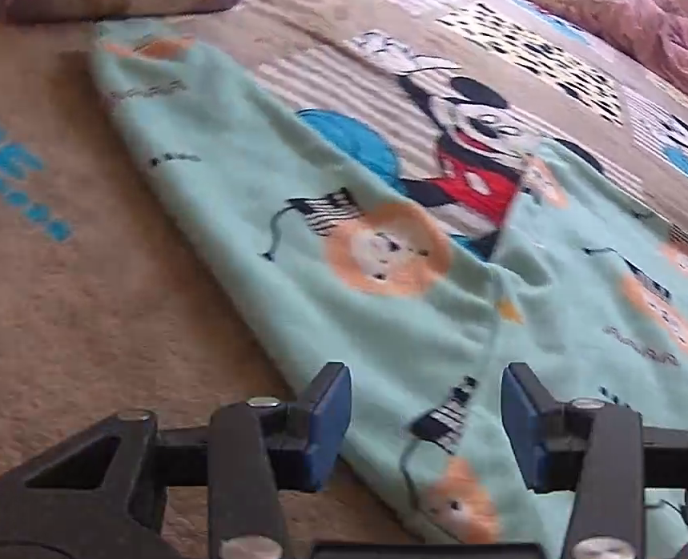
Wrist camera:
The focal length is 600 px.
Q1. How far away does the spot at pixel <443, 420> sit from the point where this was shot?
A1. 20 centimeters

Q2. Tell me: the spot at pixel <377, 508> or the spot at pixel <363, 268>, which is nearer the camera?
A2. The spot at pixel <377, 508>

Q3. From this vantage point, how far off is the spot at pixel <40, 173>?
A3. 22 centimeters

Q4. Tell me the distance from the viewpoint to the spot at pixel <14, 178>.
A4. 22 centimeters

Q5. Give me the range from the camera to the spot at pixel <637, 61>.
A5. 119 centimeters

